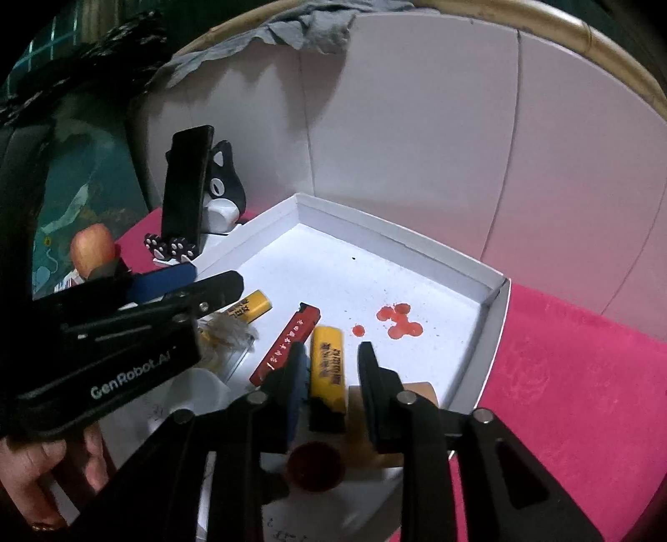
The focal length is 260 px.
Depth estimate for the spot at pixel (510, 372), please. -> The spot at pixel (510, 372) sits about 16.3 cm away.
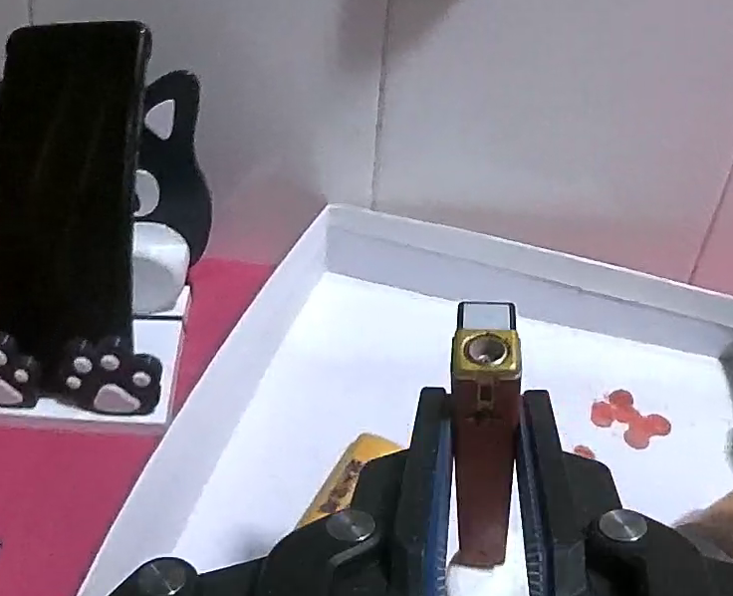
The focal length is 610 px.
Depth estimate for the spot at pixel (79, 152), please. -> The spot at pixel (79, 152) sits about 23.9 cm away.
